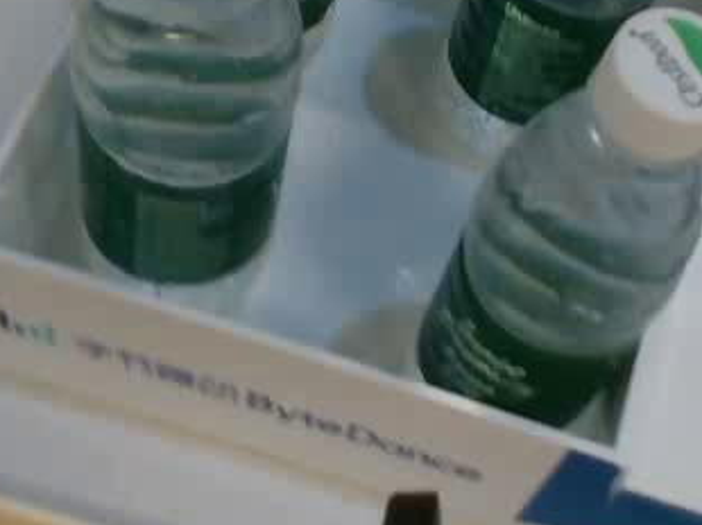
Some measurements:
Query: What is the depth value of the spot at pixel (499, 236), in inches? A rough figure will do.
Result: Roughly 14 inches.
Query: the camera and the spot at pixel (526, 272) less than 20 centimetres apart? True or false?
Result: False
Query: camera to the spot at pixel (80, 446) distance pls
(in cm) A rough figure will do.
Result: It's roughly 44 centimetres from the lens.
